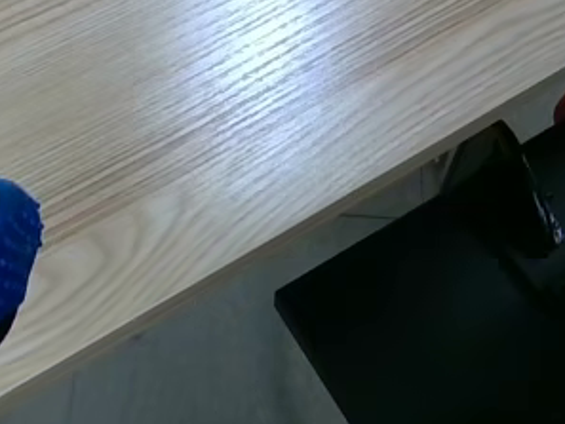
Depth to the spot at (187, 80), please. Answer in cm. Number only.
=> 28.2
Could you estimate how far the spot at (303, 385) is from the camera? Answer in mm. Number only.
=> 1014
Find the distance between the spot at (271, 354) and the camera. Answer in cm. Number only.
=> 102.8
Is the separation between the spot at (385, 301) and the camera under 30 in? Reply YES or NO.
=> YES
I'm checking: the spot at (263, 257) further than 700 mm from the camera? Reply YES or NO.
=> NO
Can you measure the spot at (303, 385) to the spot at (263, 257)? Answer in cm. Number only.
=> 78.2
